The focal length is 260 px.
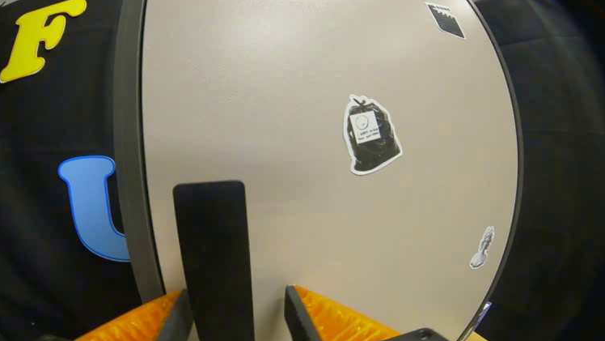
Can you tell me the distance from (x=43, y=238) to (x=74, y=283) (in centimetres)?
16.0

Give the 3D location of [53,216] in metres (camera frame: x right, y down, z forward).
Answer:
(-0.581, 0.127, 0.415)

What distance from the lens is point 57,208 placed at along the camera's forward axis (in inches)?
16.53

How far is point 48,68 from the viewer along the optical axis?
0.38 metres

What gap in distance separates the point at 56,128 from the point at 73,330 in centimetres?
68.0

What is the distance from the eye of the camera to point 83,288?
1.438 feet

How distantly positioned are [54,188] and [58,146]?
4.70 inches

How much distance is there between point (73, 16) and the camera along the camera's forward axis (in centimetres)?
38.4

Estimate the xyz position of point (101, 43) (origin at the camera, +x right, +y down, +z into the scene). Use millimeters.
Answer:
(-464, -377, 440)

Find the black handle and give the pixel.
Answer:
[215,273]

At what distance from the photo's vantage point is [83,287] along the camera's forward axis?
1.439ft

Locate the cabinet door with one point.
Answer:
(313, 119)

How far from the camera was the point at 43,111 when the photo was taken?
0.39 meters

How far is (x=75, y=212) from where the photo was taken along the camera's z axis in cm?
43.7

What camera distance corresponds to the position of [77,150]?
44.1cm

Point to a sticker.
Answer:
(370, 135)

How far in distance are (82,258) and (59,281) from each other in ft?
0.42
